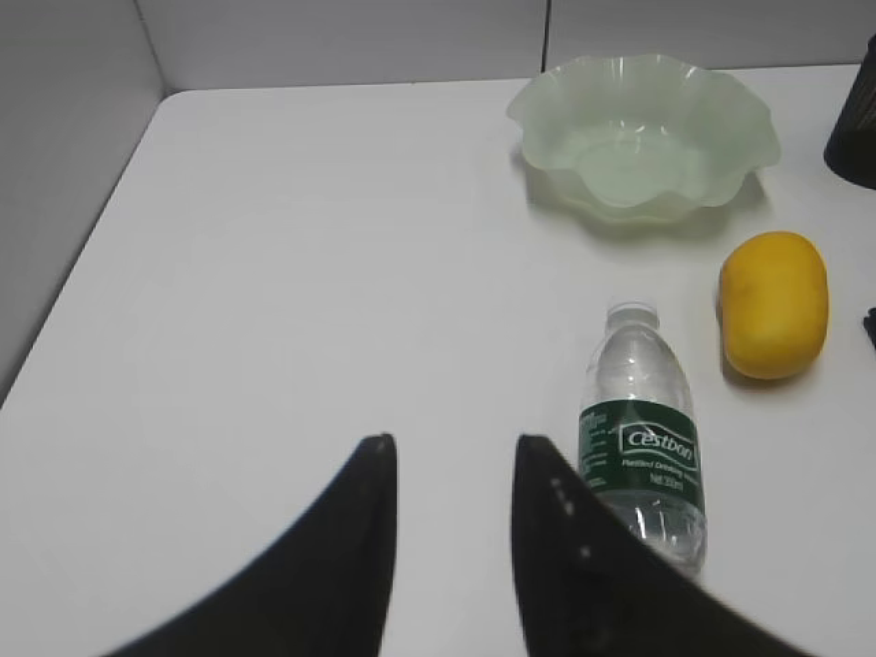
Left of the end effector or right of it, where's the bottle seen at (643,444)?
right
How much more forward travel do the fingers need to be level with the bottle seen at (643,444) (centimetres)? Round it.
19
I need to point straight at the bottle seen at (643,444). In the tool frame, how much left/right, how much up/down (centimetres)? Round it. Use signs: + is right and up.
10, -11
